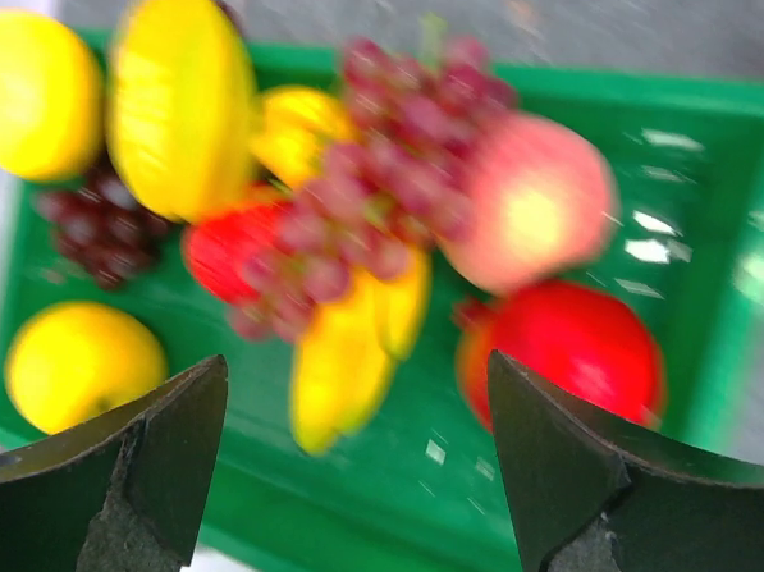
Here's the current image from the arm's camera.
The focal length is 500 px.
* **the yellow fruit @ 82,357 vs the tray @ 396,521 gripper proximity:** The tray.
